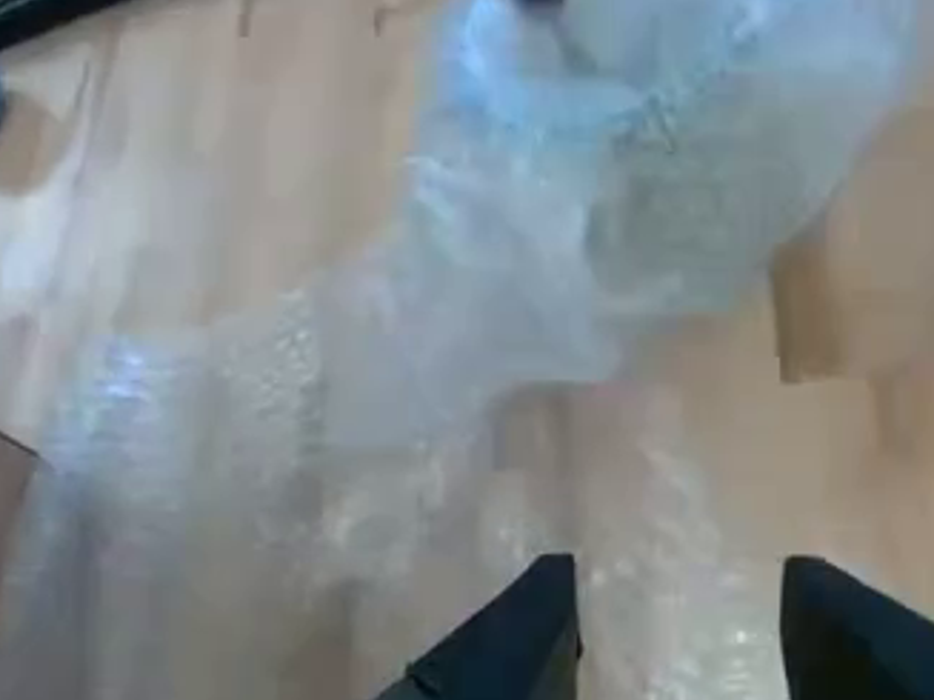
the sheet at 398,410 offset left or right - Left by 90 millimeters
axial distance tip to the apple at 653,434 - No apple visible
